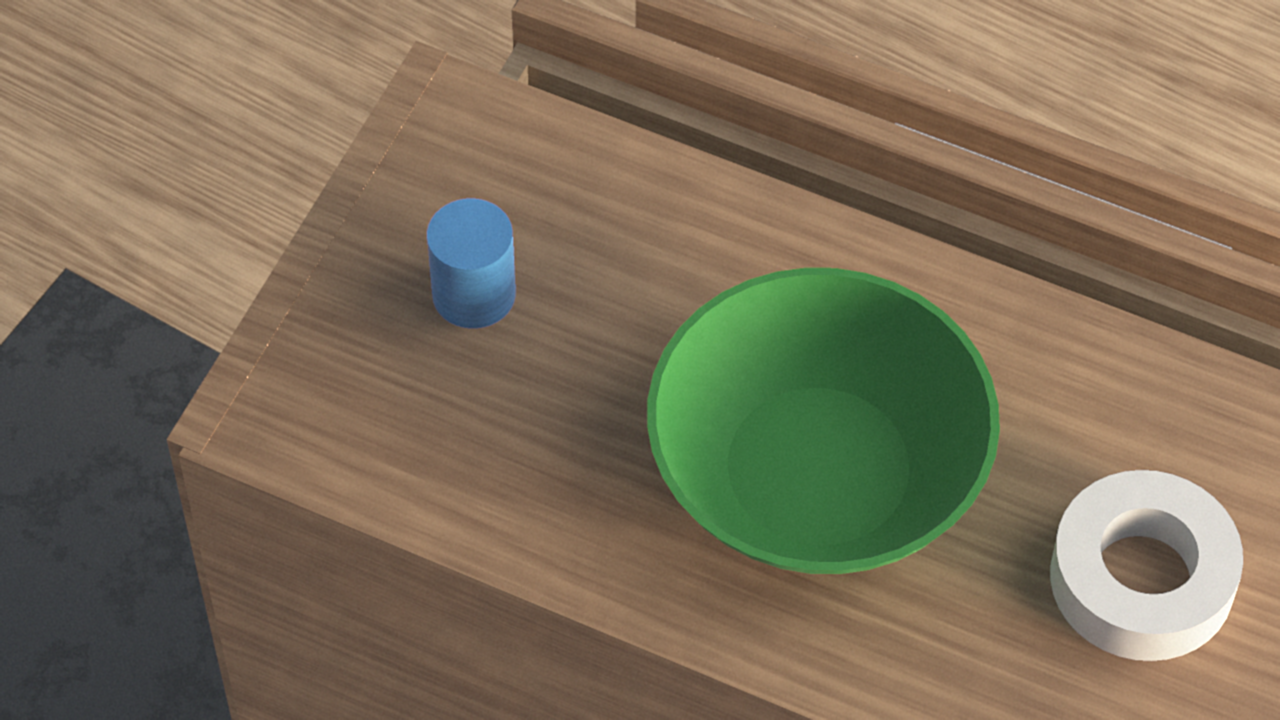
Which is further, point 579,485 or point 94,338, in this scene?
point 94,338

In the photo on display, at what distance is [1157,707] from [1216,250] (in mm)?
192

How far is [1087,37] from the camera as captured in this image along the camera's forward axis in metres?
3.013

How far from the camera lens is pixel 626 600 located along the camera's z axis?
1.098 metres

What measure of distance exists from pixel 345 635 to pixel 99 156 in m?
1.814

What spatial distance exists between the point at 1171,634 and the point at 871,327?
147 millimetres

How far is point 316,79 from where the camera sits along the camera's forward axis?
9.796 ft

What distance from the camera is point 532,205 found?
46.47 inches

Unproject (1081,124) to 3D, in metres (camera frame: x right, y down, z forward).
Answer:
(0.392, -0.209, 2.962)

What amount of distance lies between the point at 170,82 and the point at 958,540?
1.970m

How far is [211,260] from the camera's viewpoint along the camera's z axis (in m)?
2.883

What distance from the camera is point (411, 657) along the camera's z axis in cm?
117.7

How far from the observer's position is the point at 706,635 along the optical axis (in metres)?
1.091

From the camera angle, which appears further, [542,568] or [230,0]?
[230,0]

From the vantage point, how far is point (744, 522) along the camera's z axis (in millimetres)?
1105

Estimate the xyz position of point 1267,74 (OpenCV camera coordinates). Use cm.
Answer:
(56.3, -25.6, 299.2)

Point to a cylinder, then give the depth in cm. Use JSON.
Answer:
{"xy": [471, 263], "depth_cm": 112.3}

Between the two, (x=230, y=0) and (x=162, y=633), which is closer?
(x=162, y=633)
